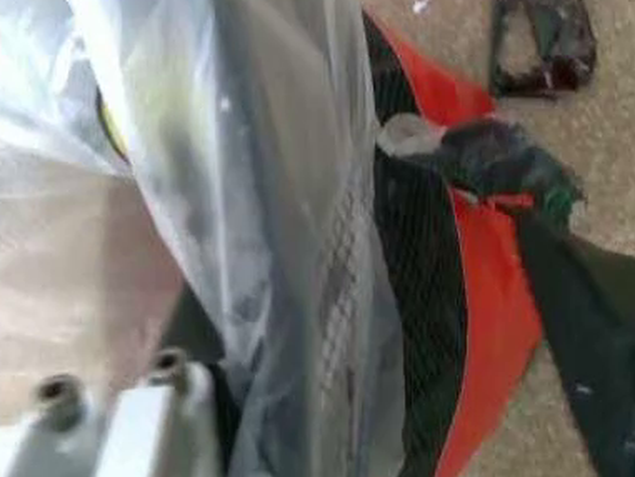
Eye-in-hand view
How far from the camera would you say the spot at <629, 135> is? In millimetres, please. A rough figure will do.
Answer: 272 mm
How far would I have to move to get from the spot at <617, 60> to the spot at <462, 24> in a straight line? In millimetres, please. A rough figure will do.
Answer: 89 mm
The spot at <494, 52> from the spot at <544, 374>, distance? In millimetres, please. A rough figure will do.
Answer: 141 mm
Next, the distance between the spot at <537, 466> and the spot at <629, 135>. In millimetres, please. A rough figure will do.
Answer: 141 mm
